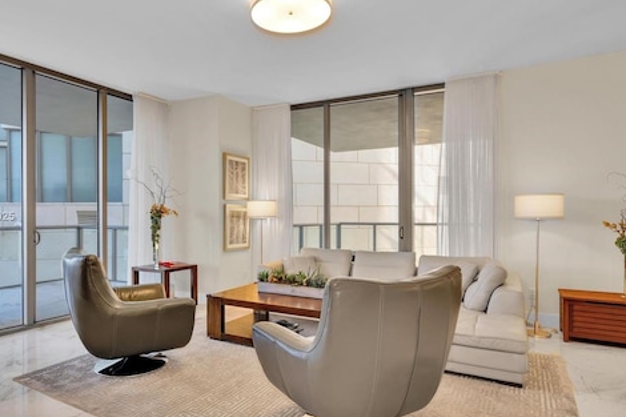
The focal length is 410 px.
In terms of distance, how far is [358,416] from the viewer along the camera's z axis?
6.56 ft

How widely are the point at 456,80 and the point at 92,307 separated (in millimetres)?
4634

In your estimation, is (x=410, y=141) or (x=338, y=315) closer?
(x=338, y=315)

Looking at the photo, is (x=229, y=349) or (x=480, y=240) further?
(x=480, y=240)

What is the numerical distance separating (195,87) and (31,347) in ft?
11.4

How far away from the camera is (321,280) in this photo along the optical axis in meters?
4.15

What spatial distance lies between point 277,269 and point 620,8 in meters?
3.72

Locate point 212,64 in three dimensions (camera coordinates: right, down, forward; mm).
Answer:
(-1108, -1566, 4450)

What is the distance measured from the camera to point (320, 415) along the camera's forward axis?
6.81 feet

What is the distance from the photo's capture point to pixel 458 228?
17.0 feet

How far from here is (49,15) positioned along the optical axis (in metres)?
3.17

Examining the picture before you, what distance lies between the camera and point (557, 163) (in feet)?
15.9

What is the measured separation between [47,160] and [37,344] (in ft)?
6.69

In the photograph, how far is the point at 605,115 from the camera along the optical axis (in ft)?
15.3

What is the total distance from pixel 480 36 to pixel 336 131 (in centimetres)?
256

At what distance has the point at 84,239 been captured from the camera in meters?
4.91

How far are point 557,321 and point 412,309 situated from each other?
146 inches

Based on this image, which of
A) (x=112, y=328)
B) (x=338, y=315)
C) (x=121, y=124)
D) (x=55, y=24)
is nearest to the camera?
(x=338, y=315)

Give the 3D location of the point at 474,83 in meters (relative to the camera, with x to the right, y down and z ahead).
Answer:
(1.88, -1.47, 5.13)

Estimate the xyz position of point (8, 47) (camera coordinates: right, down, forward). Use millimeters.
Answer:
(-2932, -1553, 3729)

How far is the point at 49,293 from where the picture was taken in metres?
4.73

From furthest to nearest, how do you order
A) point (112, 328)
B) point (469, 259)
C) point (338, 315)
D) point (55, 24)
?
point (469, 259) → point (55, 24) → point (112, 328) → point (338, 315)

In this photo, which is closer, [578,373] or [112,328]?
[112,328]
